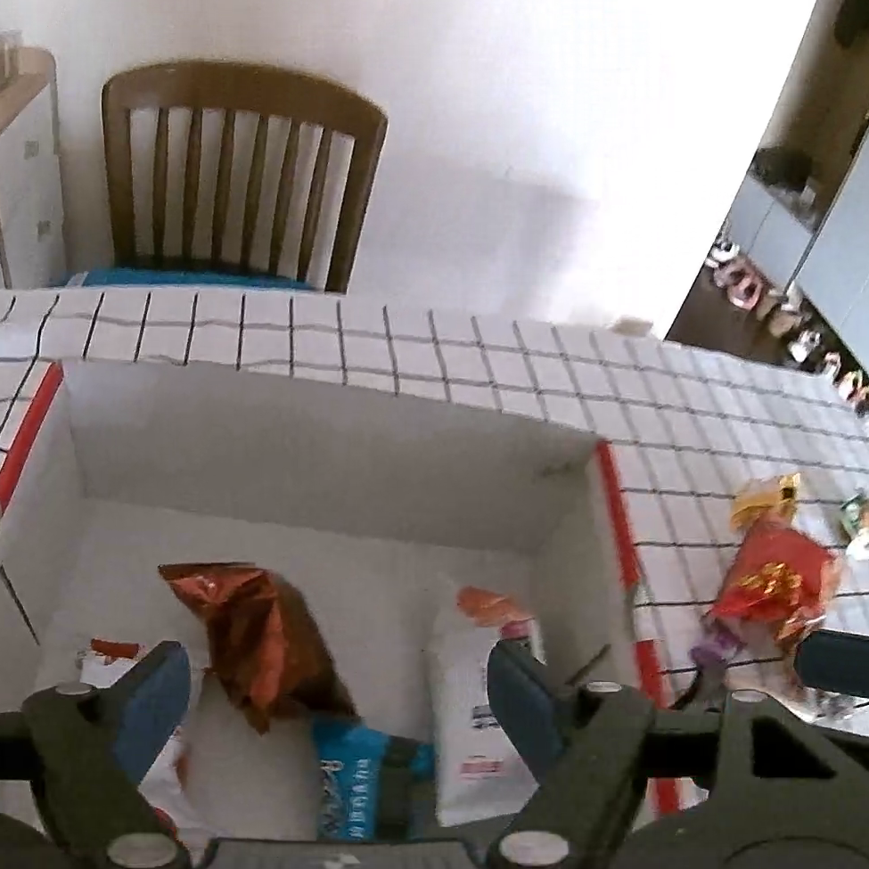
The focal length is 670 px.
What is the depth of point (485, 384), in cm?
48.0
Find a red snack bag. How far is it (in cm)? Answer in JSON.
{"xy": [784, 577], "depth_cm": 34.1}
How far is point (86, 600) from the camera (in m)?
0.33
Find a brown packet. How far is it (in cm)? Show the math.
Position in the image: (269, 658)
Endpoints: (209, 665), (311, 615)
Apparent span = sqrt((311 - 209)**2 + (665 - 615)**2) = 114 px
Physical span ~ 4.9 cm
Depth = focal length * physical span / apparent span = 670 * 4.9 / 114 = 28.8 cm
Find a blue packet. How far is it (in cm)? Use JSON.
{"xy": [369, 771], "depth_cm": 26.0}
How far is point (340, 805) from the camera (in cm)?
25.1
